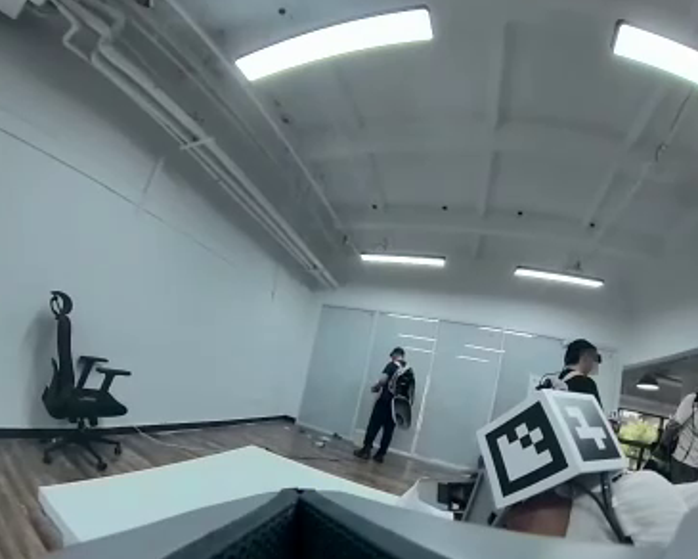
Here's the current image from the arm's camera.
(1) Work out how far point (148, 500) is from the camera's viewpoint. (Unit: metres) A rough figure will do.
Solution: 0.3 m
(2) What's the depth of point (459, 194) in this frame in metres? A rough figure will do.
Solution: 4.0 m
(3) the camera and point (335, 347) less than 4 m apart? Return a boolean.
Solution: False
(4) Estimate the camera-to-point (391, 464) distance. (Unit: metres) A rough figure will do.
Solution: 3.4 m
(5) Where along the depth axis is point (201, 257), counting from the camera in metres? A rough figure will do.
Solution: 2.9 m
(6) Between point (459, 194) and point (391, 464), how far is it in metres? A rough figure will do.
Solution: 3.8 m
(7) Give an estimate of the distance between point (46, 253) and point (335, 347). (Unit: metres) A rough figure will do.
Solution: 4.4 m
